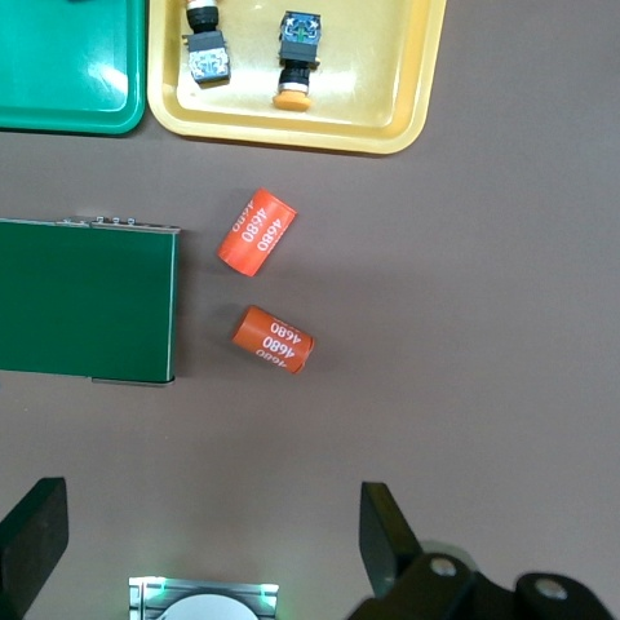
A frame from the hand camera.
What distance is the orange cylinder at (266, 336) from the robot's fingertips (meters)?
Looks like 0.358 meters.
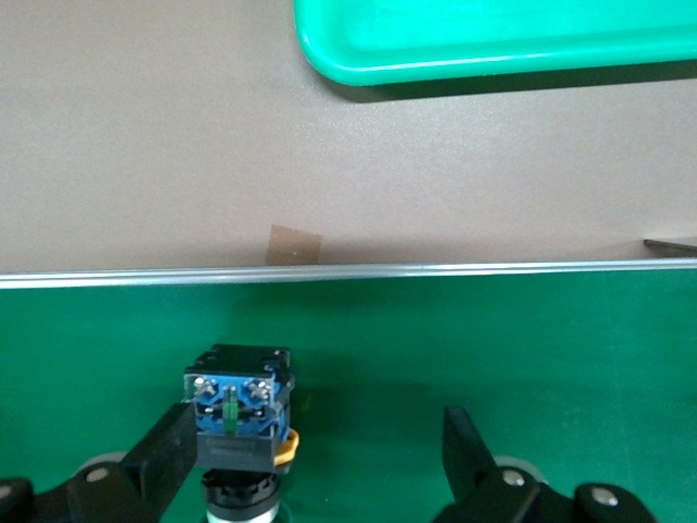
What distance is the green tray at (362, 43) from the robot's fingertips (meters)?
Looks like 0.181 meters.
